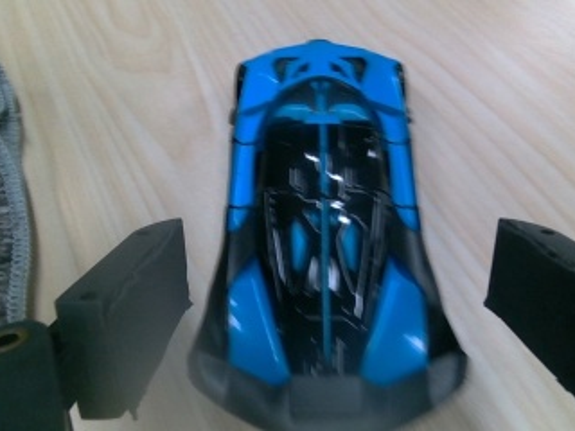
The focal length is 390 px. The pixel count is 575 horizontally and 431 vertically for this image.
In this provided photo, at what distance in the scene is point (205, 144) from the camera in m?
0.167

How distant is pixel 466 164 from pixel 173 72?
139 mm

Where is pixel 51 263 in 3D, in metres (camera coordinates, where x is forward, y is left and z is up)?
(0.147, 0.087, -0.018)

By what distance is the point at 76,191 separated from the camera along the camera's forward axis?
16.1cm

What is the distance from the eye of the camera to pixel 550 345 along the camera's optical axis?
2.87 inches

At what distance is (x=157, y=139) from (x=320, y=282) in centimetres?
10.3

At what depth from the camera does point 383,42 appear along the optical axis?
0.620ft

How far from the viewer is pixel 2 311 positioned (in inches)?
4.83

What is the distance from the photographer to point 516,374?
11.9cm

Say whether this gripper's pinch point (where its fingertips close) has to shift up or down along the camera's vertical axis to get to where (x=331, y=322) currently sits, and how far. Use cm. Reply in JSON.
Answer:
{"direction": "down", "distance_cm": 2.3}

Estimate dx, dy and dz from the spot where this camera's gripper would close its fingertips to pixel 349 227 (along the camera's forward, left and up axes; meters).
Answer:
(0.004, -0.005, 0.003)

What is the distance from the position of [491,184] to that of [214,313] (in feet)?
0.380

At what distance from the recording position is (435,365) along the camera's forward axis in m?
0.097

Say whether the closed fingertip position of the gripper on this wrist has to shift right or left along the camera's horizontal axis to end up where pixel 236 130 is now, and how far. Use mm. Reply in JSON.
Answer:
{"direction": "left", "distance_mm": 31}

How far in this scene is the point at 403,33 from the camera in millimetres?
191

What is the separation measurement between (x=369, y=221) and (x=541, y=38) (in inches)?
5.90

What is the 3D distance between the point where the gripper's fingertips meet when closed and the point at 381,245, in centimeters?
1.4

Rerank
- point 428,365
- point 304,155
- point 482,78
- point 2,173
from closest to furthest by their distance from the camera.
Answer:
1. point 428,365
2. point 304,155
3. point 2,173
4. point 482,78

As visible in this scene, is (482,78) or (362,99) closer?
(362,99)

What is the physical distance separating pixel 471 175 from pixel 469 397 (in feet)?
0.271

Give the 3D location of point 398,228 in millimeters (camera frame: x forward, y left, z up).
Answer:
(114, -33, -4)

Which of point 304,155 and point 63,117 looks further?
point 63,117

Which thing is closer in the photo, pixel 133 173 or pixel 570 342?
pixel 570 342

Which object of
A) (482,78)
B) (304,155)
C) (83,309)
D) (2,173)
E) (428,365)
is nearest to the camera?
(83,309)

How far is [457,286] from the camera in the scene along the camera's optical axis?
0.436ft

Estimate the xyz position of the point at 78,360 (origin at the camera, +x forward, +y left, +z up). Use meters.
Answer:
(0.063, 0.033, -0.023)

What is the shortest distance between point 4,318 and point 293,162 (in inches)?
3.98
